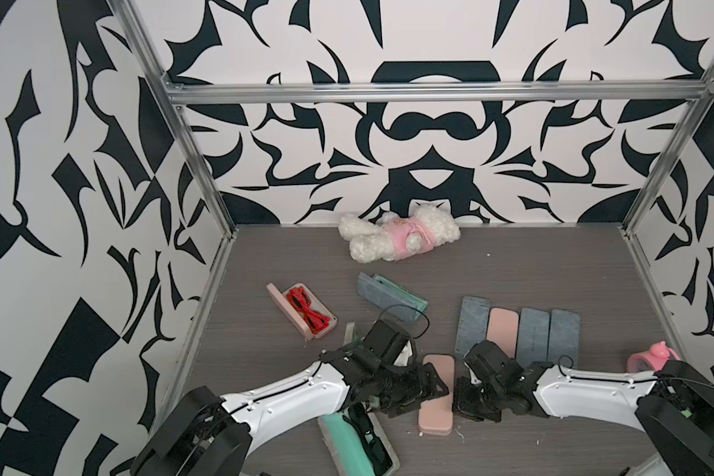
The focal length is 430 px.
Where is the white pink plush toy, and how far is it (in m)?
(392, 236), 1.078 m
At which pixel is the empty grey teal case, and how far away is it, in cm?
(395, 299), 97.4 cm
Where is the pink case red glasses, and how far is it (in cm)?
(313, 319), 101.7 cm
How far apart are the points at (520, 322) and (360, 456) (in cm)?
46.0
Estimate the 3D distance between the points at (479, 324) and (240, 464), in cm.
65.0
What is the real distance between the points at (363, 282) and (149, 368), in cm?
49.5
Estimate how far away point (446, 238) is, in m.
1.107
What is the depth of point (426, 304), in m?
1.042
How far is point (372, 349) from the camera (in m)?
0.679
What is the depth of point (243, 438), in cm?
44.2
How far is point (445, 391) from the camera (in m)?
0.803
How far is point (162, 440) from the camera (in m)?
0.452
